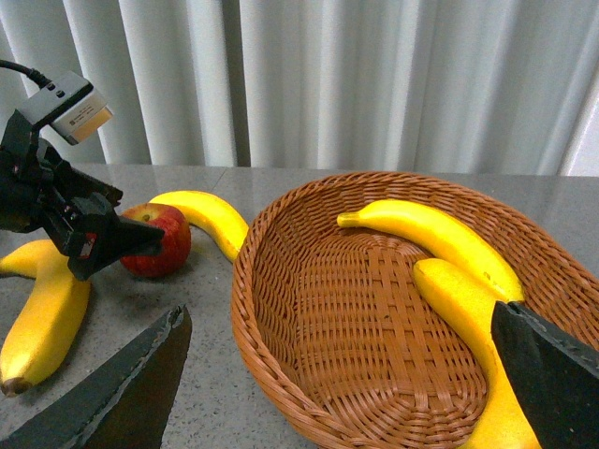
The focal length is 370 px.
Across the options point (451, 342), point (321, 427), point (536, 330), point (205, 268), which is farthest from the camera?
point (205, 268)

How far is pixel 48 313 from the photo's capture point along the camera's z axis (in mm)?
278

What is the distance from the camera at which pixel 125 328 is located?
309 mm

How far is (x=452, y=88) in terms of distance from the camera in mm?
598

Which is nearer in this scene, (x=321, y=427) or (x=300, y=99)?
(x=321, y=427)

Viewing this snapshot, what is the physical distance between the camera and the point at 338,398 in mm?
246

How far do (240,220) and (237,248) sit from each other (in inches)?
1.75

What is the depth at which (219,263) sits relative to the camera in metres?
0.39

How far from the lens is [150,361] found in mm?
77

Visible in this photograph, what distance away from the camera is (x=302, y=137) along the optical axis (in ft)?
2.13

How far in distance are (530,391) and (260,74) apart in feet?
1.88

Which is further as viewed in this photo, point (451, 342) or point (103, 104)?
point (451, 342)

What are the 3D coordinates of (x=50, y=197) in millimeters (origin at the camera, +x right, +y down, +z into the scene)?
(-182, -23, 269)

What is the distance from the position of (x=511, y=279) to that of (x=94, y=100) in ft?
1.10

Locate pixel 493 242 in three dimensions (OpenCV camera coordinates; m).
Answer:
(0.188, 0.013, 0.361)

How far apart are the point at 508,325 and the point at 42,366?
0.29 metres

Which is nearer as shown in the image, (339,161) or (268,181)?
(268,181)

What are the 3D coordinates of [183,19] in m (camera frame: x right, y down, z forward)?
(-0.178, -0.321, 0.565)

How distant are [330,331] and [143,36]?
515mm

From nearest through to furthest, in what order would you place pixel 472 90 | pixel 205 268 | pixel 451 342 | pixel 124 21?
pixel 451 342, pixel 205 268, pixel 124 21, pixel 472 90

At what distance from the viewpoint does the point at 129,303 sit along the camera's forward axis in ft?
1.11

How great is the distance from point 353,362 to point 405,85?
463mm

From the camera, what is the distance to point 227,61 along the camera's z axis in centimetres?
57.4
